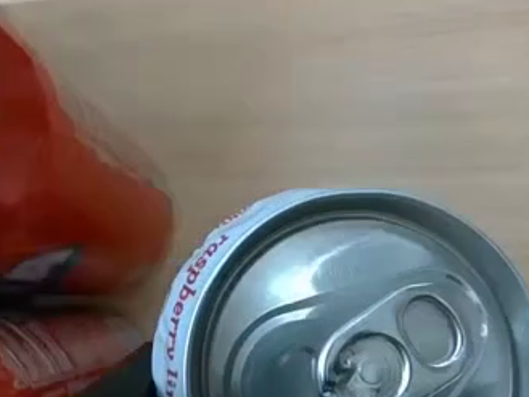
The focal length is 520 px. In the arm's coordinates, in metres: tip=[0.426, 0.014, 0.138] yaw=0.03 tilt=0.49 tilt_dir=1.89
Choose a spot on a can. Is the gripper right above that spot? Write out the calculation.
Can: pixel (349, 359)
Where the gripper would land: (292, 366)
Error right in the picture ≈ 0.010 m
Error up in the picture ≈ 0.003 m
Picture right, in the arm's axes = (cos(yaw), sin(yaw)) = (cos(0.03), sin(0.03)) = (1.000, 0.030)
Picture up, in the arm's axes = (-sin(yaw), cos(yaw)) = (-0.030, 1.000)
Move = error right × picture right + error up × picture up = 0.010 × (1.000, 0.030) + 0.003 × (-0.030, 1.000) = (0.010, 0.003) m
New position = tip + move = (0.426, 0.014) + (0.010, 0.003) = (0.436, 0.017) m
Length of the move = √(0.010² + 0.003²) = 0.010 m
Lined up (within 0.02 m)? 0.010 < 0.02, so yes
